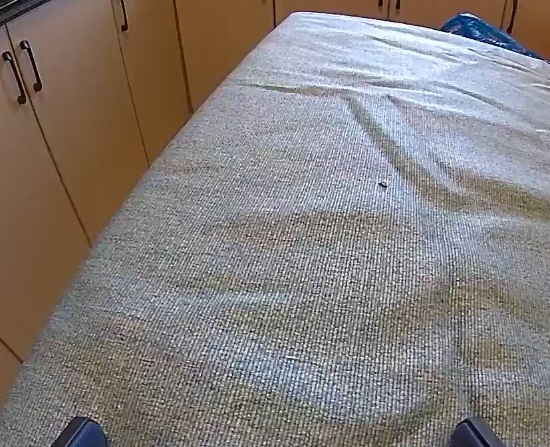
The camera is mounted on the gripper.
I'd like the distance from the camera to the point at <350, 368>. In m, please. It's roughly 0.116 meters from the lens.
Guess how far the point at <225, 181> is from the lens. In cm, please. Somewhere near 18.2 centimeters.
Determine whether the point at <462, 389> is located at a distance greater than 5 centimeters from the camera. Yes.
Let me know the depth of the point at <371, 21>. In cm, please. About 40.9 centimeters from the camera.
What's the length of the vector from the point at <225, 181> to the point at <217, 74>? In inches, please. roughly 55.4 inches
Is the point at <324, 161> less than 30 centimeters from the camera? Yes.
